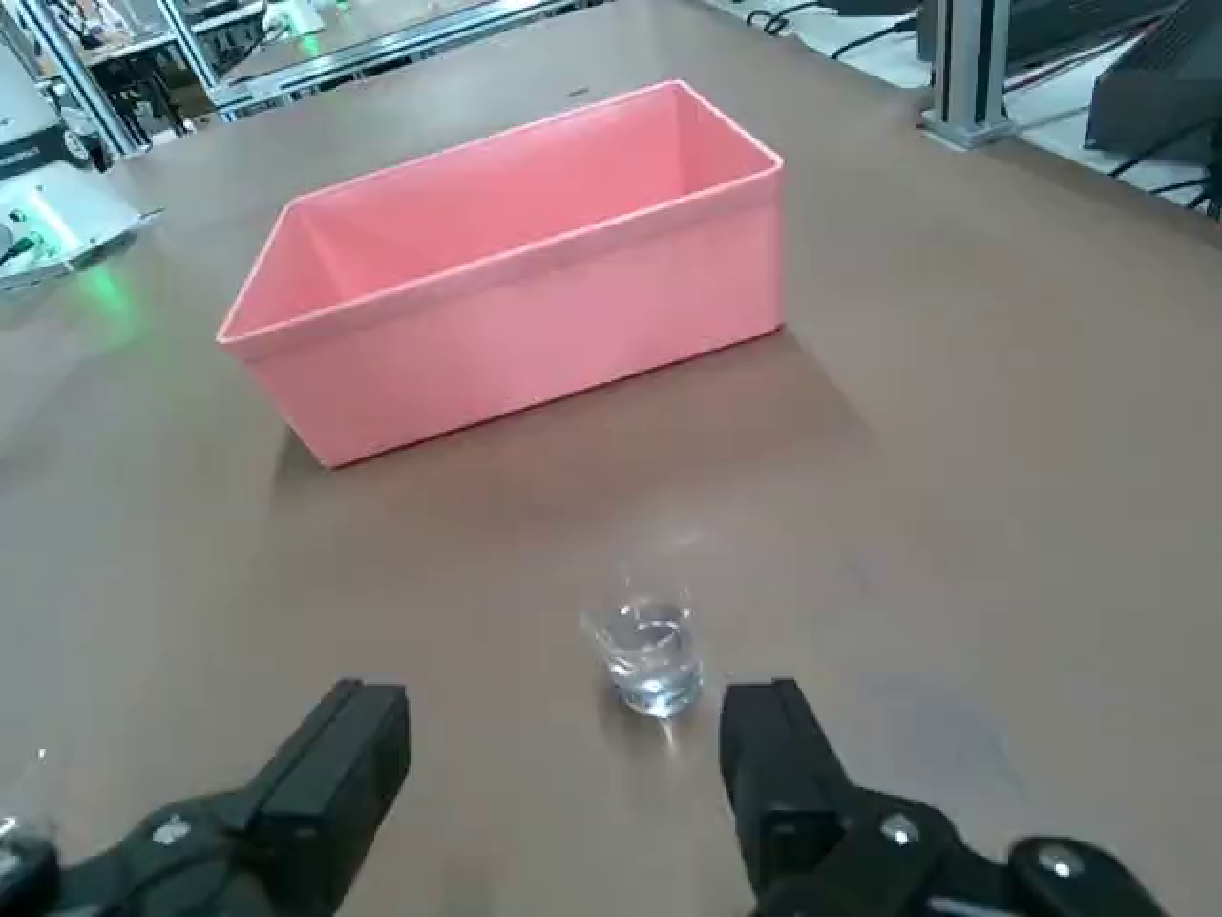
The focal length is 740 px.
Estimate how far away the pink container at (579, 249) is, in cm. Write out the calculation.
Real span: about 30.4 cm
Edges: (235, 356), (780, 188)
Apparent span = sqrt((780 - 235)^2 + (356 - 188)^2) = 570 px
Depth = focal length * real span / apparent span = 740 * 30.4 / 570 = 39.5 cm
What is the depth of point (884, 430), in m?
0.369
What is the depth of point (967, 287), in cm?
44.9
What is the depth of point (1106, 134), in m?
0.530
